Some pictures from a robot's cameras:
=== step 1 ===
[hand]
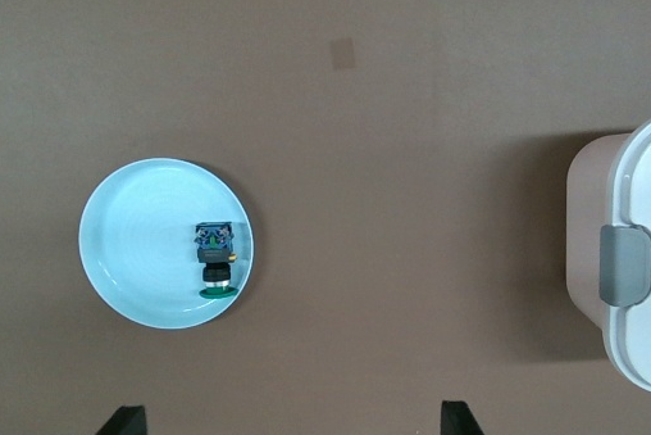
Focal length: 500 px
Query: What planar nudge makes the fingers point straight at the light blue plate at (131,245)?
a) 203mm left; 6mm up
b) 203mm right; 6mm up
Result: a
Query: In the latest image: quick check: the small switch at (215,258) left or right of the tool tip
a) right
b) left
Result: b
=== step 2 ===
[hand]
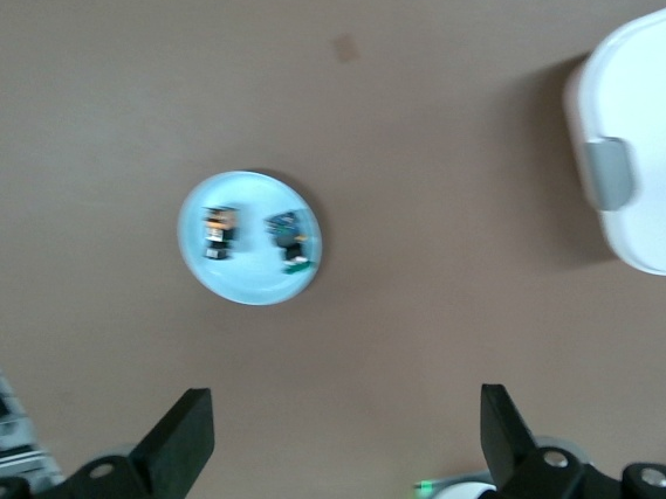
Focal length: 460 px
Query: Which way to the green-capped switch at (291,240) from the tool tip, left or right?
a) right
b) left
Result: b
